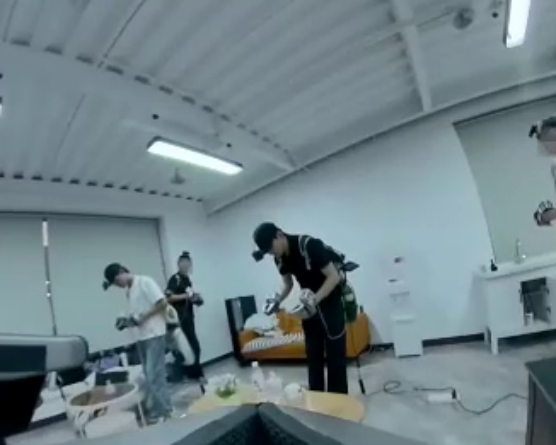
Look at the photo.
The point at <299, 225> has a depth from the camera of 3.7 metres.
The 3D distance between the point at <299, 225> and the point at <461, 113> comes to 2.5 metres.
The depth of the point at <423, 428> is 1.1 metres.
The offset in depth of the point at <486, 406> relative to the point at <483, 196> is -1.4 metres.
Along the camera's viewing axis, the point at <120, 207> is 3.4 metres out.
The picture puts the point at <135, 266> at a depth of 3.4 metres.
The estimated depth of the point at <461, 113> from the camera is 2.7 metres.
